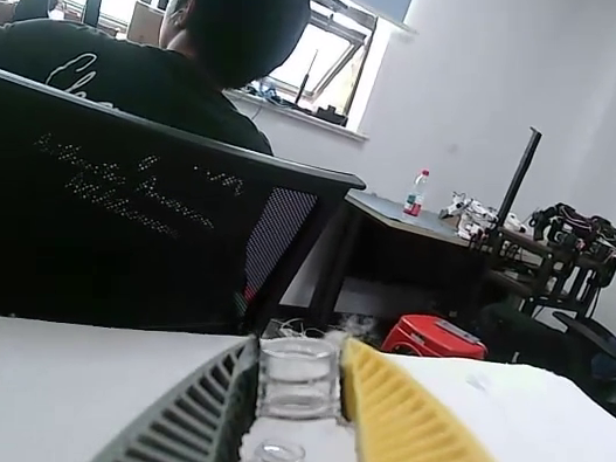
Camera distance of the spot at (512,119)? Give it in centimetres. 255.0 cm
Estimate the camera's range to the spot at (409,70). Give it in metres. 2.324 m
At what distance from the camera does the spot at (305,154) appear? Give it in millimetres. 2294 mm
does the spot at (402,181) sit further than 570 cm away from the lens No
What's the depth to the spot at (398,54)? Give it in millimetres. 2293 mm
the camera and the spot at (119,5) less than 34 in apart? No
